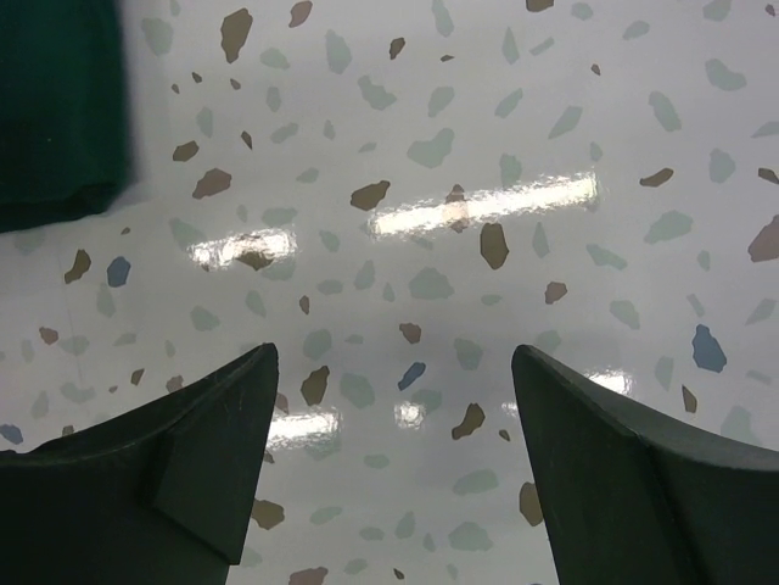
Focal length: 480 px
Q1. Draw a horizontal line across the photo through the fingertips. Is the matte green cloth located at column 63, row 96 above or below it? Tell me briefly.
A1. The matte green cloth located at column 63, row 96 appears above the fingertips in the photo.

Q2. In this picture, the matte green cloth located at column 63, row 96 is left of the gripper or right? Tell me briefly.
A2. That's left.

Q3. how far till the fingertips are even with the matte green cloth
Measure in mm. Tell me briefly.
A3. About 115 mm.

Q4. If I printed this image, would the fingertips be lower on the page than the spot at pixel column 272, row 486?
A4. No.

